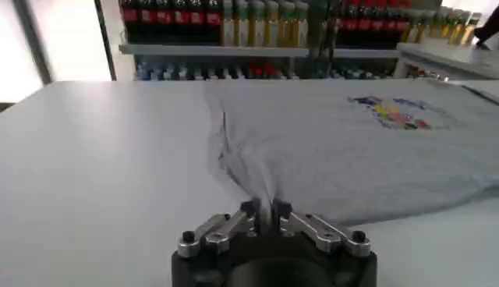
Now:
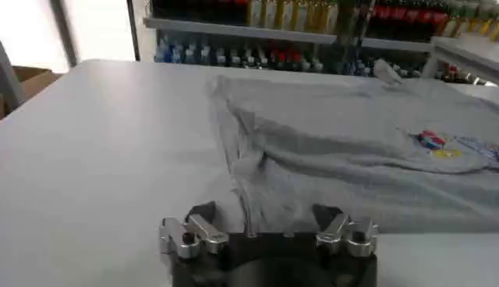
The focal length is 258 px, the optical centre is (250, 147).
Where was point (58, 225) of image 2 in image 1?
out of view
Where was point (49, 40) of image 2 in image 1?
[25, 74]
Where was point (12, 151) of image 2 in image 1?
out of view
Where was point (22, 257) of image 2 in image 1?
out of view
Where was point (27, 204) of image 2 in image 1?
out of view
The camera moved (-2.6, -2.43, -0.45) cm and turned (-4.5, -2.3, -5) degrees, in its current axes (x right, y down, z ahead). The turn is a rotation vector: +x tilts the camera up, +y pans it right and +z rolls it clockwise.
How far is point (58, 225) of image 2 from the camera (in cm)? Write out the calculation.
Match in image 1: out of view, so can't triangulate
Estimated depth ~ 19.9 cm
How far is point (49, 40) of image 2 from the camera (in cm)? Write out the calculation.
Match in image 1: (25, 74)
Lens distortion: small
With the camera's turn undone = (25, 74) rotated by (4.5, 2.3, 5) degrees = (45, 35)
Disparity in y = 35 - 40 = -5 px, too small to triangulate
Estimated depth ~ 167.9 cm
